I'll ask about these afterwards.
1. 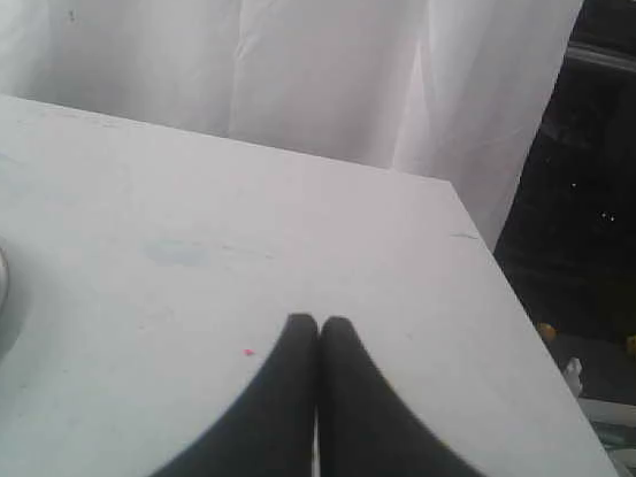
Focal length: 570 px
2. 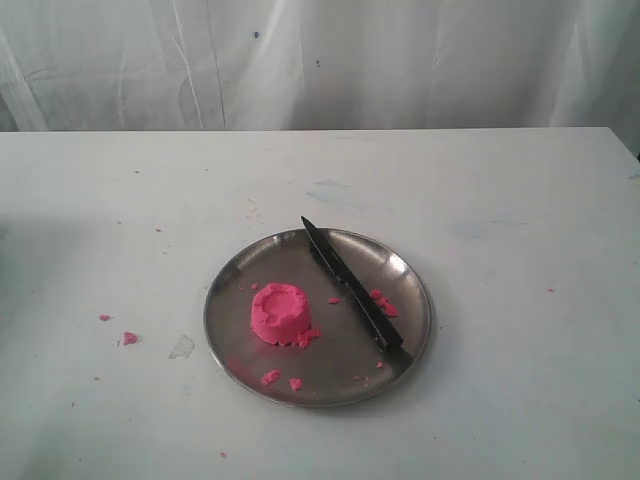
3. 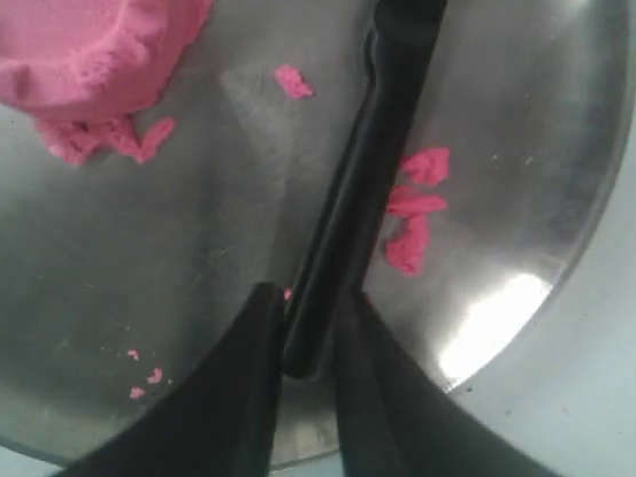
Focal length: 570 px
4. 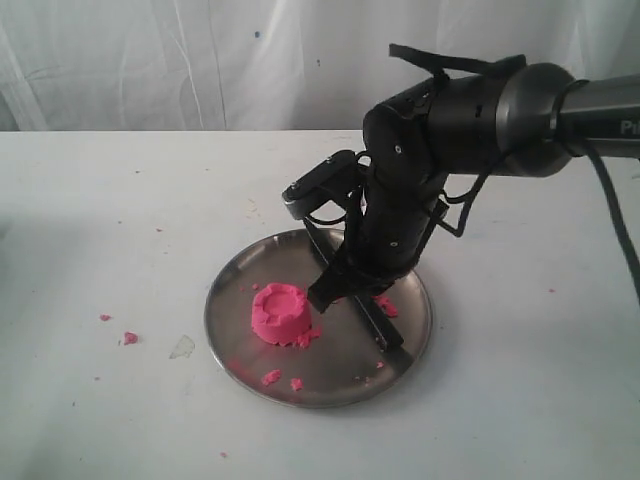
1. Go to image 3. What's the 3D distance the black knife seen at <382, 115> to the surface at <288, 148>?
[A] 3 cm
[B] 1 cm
A
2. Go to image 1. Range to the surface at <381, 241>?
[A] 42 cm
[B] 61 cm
B
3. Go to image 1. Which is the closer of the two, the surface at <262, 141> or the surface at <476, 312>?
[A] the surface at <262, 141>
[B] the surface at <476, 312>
B
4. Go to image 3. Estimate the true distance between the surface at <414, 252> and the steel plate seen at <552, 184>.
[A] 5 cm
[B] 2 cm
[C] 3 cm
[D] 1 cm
A
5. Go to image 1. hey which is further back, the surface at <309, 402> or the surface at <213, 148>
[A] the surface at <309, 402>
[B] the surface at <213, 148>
B
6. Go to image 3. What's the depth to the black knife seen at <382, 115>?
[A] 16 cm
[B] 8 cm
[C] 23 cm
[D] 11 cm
A
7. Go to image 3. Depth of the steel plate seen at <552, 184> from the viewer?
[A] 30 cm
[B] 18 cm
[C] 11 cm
B
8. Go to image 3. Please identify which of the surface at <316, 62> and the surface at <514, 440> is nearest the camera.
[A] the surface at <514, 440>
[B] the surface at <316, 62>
A
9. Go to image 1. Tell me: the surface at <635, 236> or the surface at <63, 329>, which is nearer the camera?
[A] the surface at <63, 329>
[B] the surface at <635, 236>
A
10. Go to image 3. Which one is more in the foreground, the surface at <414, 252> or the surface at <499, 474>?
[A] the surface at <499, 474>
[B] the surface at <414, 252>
A
